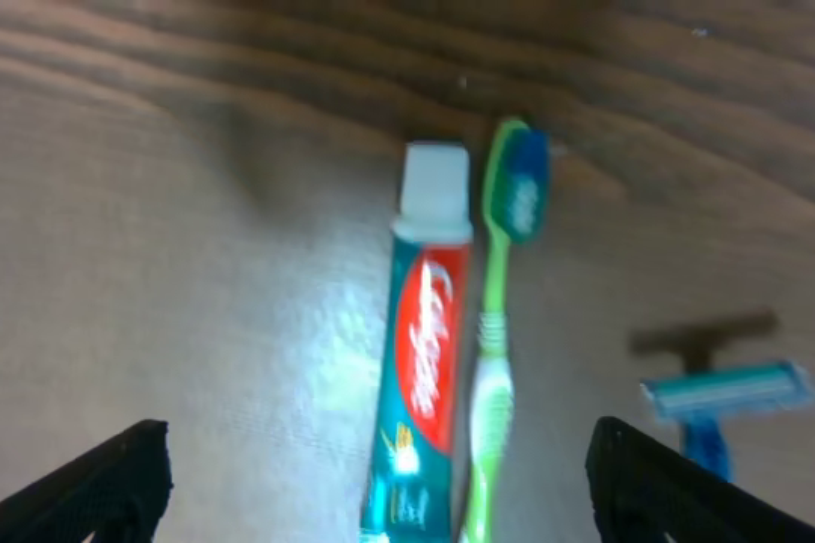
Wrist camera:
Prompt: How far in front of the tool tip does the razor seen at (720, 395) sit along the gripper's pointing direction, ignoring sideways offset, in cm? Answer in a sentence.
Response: Moving straight along its axis, the tool tip reaches the level of the razor seen at (720, 395) after 4.0 cm.

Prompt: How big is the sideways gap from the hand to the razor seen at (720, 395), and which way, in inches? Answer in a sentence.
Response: The sideways correction needed to align the end effector with the razor seen at (720, 395) is 4.0 in to the right.

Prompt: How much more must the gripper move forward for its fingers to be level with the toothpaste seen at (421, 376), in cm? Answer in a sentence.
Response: Along where the gripper points, the separation between its tips and the toothpaste seen at (421, 376) is 4.4 cm.

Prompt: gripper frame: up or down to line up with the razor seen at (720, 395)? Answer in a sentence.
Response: For pointing at the razor seen at (720, 395), the required vertical shift in the gripper's frame is down.

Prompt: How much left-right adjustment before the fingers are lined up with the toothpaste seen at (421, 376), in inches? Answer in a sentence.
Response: Relative to the jaws, the side-to-side position of the toothpaste seen at (421, 376) is 0.6 in to the right.

